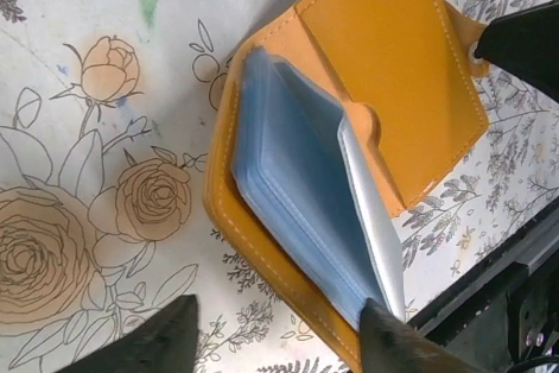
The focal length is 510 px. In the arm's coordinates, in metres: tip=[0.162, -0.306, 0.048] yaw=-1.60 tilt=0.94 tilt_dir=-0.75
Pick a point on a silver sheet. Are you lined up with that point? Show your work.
Silver sheet: at (369, 221)
Spot straight below the gripper: (201, 279)
Error right in the image ≈ 0.021 m
Error up in the image ≈ 0.026 m
Image right, in the arm's axes = (cos(yaw), sin(yaw)) = (cos(-1.60), sin(-1.60)) = (-0.029, -1.000)
Image up, in the arm's axes = (-sin(yaw), cos(yaw)) = (1.000, -0.029)
Move = error right × image right + error up × image up = 0.021 × (-0.029, -1.000) + 0.026 × (1.000, -0.029) = (0.025, -0.022) m
Target = tip + move = (0.162, -0.306) + (0.025, -0.022) = (0.187, -0.328) m
Length of the move = √(0.025² + (-0.022)²) = 0.033 m
Lined up (within 0.02 m)? 0.033 ≥ 0.02, so no
